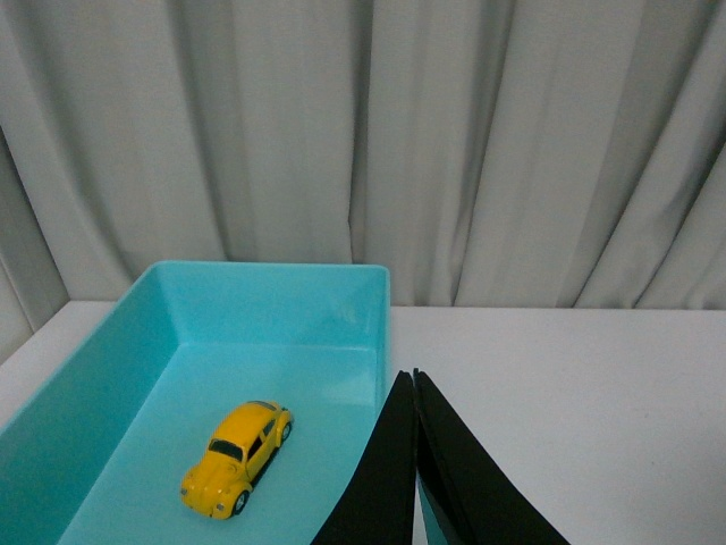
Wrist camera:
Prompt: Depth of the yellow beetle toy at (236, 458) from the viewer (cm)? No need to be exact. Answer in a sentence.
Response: The camera is 33 centimetres from the yellow beetle toy at (236, 458).

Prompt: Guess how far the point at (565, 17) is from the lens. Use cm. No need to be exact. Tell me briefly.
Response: Somewhere near 37 centimetres.

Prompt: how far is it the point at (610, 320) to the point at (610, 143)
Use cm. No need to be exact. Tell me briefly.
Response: approx 22 centimetres

